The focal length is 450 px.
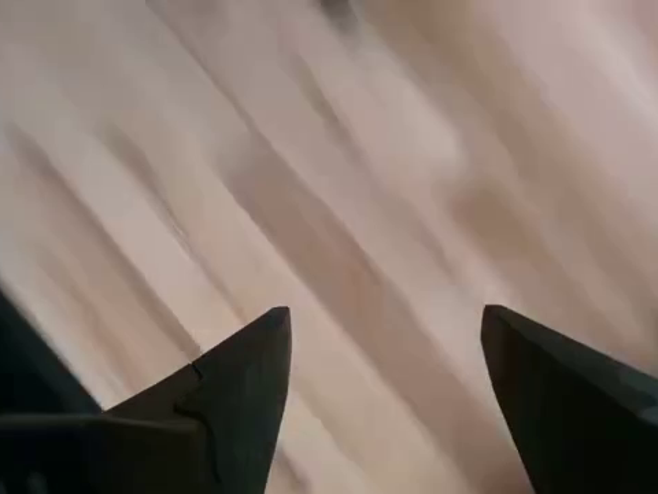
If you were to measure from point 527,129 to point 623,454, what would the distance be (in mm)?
231

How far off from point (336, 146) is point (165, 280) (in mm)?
153

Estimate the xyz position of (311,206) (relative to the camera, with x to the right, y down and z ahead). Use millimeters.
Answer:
(-11, -26, 287)

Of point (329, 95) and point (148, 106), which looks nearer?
point (329, 95)

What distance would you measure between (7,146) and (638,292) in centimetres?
44.0

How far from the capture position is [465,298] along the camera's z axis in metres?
0.269

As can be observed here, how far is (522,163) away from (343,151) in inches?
4.26

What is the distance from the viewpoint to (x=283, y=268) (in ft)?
0.971

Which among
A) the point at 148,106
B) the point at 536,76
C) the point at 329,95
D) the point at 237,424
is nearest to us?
the point at 237,424

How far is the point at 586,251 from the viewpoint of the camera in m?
0.251

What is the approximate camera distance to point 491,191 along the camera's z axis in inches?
10.26

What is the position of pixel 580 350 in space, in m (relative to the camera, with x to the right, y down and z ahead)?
(0.045, 0.018, 0.077)

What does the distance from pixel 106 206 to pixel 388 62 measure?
0.220m

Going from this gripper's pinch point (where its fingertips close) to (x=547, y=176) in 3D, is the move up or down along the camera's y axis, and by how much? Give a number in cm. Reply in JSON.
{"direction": "up", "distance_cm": 6.0}

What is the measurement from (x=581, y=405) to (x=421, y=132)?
22.3 cm

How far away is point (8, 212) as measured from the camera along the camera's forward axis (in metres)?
0.345

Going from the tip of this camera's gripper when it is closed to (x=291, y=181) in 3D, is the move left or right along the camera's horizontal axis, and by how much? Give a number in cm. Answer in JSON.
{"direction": "left", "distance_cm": 4.0}

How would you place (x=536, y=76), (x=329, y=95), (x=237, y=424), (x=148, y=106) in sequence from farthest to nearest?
(x=148, y=106)
(x=329, y=95)
(x=536, y=76)
(x=237, y=424)

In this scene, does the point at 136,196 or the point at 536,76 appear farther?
the point at 136,196

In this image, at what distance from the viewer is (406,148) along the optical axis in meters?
0.270

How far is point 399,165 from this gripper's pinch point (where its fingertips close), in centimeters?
17.9

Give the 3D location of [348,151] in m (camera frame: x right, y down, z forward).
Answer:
(0.013, -0.060, 0.278)

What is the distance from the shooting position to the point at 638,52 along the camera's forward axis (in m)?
0.235

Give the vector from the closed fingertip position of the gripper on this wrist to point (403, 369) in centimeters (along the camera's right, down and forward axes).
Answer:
(3.2, 6.0, 17.5)

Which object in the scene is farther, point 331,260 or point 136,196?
point 136,196

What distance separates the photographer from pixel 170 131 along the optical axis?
30.7cm

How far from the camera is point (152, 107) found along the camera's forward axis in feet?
1.014
